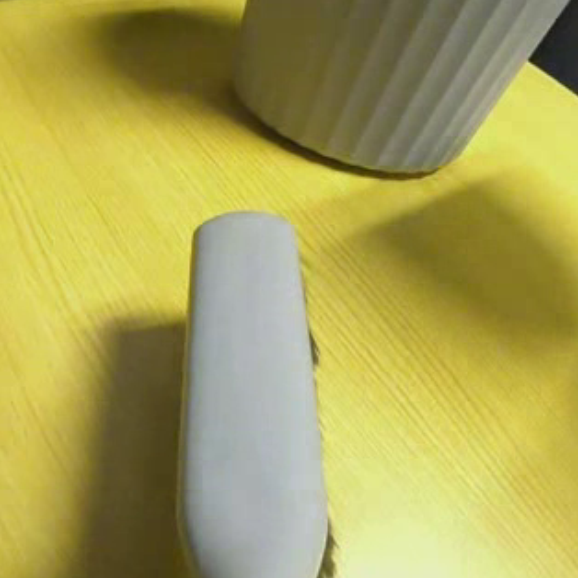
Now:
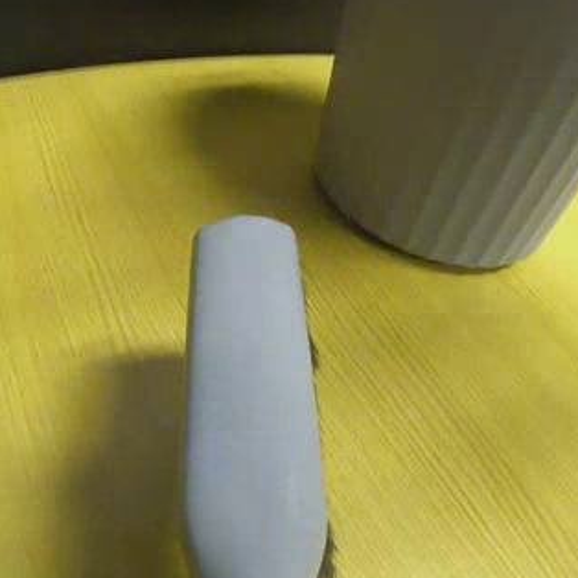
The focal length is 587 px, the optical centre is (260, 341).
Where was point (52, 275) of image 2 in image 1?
out of view
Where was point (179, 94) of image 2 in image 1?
[92, 20]
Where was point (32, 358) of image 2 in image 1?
out of view
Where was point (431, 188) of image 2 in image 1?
[349, 99]
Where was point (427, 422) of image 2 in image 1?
[364, 326]
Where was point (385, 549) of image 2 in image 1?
[337, 453]
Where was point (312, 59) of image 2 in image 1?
out of view
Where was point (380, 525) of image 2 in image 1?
[329, 429]
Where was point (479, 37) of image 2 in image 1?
out of view
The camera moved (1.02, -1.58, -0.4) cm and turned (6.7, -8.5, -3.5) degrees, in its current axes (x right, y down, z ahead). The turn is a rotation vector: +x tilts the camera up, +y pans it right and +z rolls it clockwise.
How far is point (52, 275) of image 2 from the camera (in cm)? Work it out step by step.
Same point in image 1: out of view, so can't triangulate
Estimated depth: about 29.9 cm
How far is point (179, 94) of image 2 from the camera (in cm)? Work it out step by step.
Same point in image 1: (92, 20)
Lens distortion: too large to triangulate
Estimated depth: about 45.5 cm
